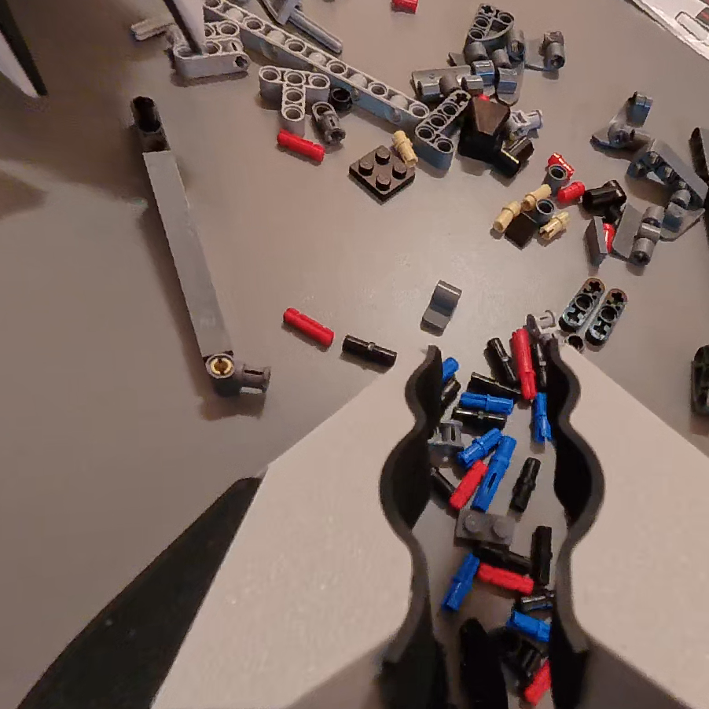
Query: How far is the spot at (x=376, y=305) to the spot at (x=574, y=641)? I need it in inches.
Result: ~5.9 in
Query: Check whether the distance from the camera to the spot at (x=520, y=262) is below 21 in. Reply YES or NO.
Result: YES
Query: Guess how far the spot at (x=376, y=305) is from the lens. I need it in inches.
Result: ~8.1 in
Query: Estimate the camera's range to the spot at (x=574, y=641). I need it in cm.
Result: ~6.4 cm
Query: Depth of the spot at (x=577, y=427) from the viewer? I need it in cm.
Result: ~9.7 cm
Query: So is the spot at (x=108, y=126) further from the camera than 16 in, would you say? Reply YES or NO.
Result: NO
